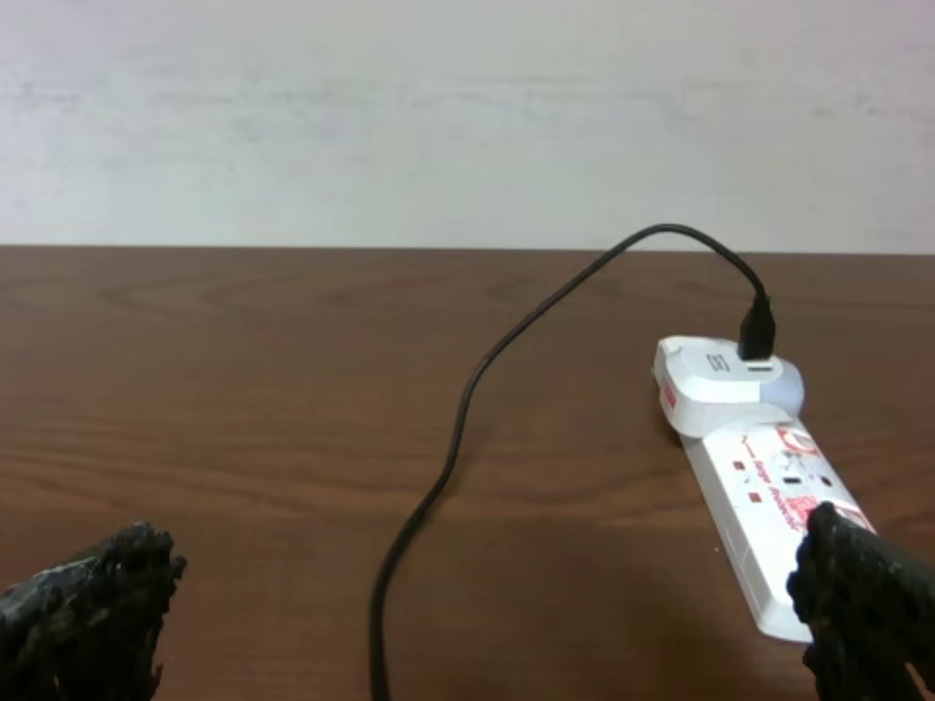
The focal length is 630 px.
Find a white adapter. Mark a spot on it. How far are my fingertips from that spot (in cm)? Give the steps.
Where the fingertips would meet: at (466, 579), depth: about 9.5 cm
White adapter: at (731, 400), depth: about 31.2 cm
Forward = object depth - fingertip depth = 31.2 - 9.5 = 21.7 cm
Right of the fingertips: about 13.1 cm
Down from the fingertips: about -0.9 cm
Straight-line distance = sqrt(forward^2 + right^2 + down^2) = sqrt(21.7^2 + 13.1^2 + (-0.9)^2) = 25.4 cm
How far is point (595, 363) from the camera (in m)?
0.44
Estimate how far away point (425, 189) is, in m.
0.60
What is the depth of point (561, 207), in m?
0.60
